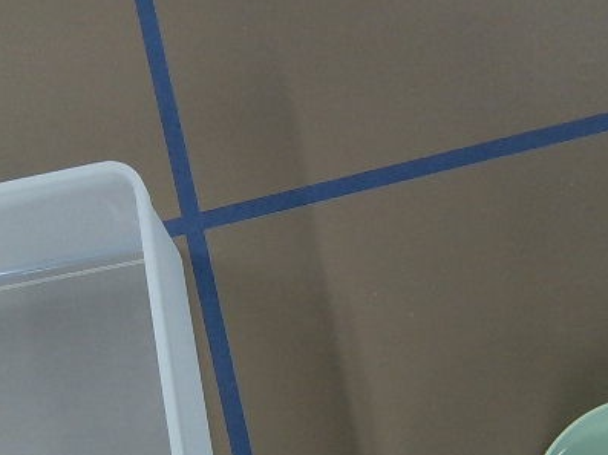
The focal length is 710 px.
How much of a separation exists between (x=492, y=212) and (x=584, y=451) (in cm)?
11.3

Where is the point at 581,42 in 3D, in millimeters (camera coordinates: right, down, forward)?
(132, -88, 345)

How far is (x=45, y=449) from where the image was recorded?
0.30 metres

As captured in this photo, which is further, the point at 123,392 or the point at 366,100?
the point at 366,100

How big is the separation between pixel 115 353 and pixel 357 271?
0.11 m

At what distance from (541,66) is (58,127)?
0.745 ft

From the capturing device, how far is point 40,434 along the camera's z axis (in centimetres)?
30.7

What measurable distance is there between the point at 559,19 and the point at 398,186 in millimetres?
114

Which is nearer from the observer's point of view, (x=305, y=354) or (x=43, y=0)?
(x=305, y=354)

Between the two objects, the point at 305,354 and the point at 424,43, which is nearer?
the point at 305,354

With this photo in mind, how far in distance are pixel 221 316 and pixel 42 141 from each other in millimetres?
116

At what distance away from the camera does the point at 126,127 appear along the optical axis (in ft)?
1.10

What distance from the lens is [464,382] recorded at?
0.31 metres

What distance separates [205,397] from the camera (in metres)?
0.31

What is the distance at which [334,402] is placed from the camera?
30.9cm

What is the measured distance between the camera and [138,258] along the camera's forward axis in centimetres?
32.2

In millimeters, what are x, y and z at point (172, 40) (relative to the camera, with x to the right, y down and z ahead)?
(-62, -87, 344)

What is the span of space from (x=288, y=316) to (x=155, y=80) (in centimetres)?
12.7

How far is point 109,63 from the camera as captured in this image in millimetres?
341

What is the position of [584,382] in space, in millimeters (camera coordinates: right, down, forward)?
(125, 69, 312)

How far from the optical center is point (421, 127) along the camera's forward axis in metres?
0.34
